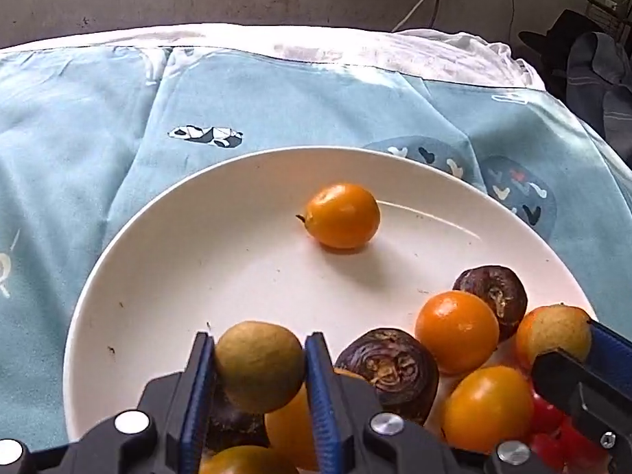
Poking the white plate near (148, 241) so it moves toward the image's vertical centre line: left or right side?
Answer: left
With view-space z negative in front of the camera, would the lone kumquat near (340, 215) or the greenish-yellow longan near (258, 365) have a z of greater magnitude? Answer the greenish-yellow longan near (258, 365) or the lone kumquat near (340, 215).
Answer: the lone kumquat
